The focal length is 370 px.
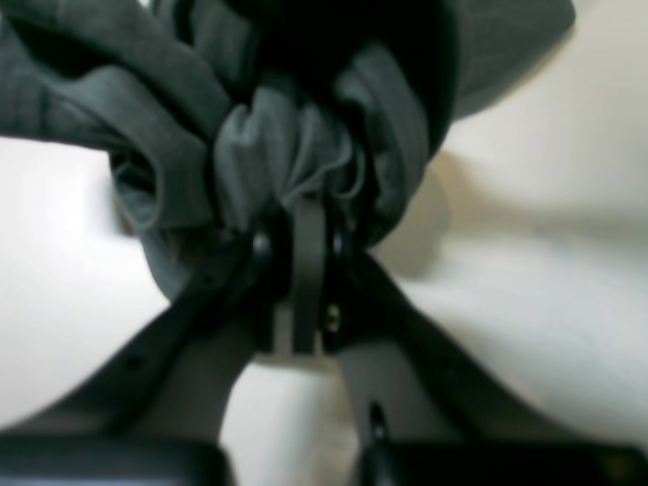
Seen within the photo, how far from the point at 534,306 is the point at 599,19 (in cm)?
19.1

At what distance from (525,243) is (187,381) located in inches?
6.44

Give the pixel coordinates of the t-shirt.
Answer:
(157, 134)

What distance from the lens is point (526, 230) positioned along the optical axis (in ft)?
0.58

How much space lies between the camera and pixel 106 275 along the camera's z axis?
0.472 ft

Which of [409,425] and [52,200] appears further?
[52,200]

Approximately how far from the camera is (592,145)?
20.0 centimetres

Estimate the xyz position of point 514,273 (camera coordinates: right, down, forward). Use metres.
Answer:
(0.084, 0.014, 0.170)

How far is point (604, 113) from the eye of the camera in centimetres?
20.8

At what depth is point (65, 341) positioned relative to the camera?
0.13 m

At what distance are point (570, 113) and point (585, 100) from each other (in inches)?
0.54

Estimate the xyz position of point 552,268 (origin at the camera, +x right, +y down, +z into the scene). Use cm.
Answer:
(10.2, 1.2, 17.3)

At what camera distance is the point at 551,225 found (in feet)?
0.59

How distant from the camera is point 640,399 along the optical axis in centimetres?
15.9

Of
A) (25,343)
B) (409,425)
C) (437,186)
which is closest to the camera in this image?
(409,425)

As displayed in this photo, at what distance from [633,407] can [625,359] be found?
0.02m

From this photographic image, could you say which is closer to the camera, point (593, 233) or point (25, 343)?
point (25, 343)

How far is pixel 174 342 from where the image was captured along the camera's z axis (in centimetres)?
6.2
